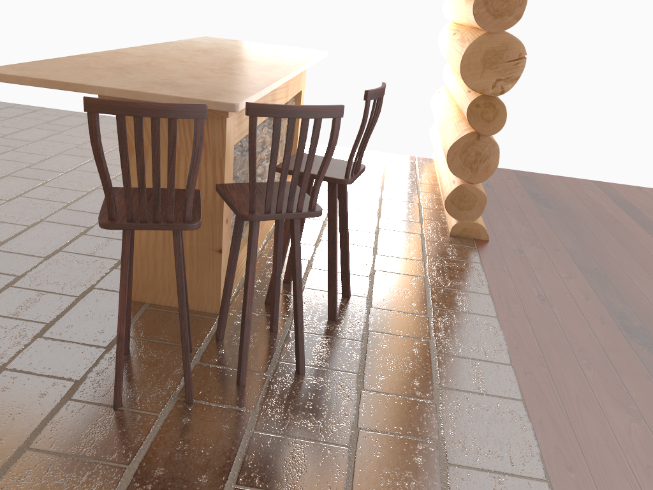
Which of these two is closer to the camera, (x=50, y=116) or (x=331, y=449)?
(x=331, y=449)

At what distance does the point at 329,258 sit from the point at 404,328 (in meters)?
0.61

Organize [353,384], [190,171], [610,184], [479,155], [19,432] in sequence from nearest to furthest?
[190,171] → [19,432] → [353,384] → [479,155] → [610,184]

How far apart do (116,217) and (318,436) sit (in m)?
1.22

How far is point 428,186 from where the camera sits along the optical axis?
6.01m

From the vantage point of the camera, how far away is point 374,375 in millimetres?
2845

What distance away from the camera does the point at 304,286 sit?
3.64 m

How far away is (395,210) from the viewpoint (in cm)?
519

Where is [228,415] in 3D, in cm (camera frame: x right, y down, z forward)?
(-43, 74, 247)

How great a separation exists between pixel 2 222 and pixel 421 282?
3015 mm

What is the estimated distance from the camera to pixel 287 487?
2.14 metres

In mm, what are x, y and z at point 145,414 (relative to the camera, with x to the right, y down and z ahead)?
(-774, 725, 2421)

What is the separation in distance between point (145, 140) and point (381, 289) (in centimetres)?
173

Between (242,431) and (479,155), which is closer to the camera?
(242,431)

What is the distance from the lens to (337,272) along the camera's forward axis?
3213 millimetres

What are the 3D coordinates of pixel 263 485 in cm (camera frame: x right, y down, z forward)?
(-24, 91, 214)

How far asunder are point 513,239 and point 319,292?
207 cm

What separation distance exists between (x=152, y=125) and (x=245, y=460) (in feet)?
4.36

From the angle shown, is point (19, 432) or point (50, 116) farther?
point (50, 116)

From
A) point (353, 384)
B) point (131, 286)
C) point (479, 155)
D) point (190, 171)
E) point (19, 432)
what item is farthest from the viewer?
point (479, 155)

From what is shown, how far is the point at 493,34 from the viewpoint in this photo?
4.04 metres

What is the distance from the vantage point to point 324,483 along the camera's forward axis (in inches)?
85.6

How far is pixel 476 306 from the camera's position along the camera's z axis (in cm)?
363
